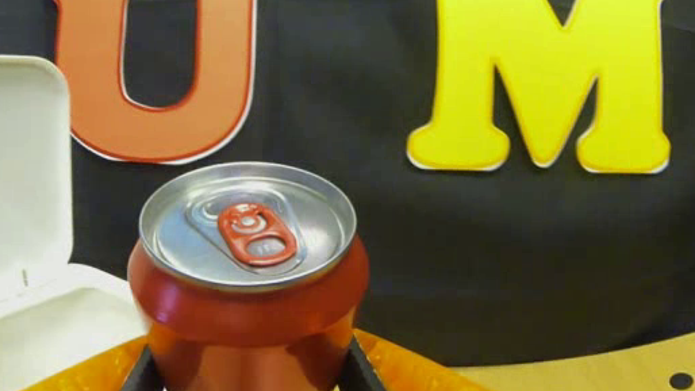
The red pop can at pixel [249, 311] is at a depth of 4in.
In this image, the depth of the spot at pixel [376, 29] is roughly 17in.
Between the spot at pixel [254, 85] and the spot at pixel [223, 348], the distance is 16in.
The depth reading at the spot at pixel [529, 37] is 17in.
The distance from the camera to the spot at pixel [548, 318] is 20in.
